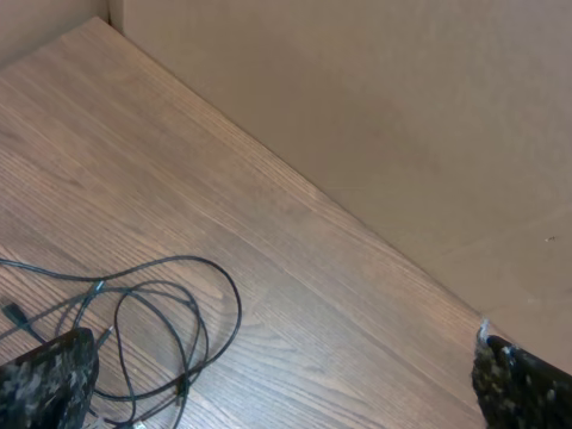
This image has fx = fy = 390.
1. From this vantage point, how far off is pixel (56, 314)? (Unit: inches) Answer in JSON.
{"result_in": 19.0}
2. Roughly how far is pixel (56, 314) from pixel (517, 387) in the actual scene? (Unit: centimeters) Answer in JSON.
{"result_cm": 53.2}
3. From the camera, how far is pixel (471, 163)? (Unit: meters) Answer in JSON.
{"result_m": 0.499}
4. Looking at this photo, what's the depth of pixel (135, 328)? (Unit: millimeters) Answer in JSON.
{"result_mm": 507}
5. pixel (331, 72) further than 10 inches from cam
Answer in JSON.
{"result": true}
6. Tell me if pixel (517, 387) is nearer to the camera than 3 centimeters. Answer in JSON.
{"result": false}
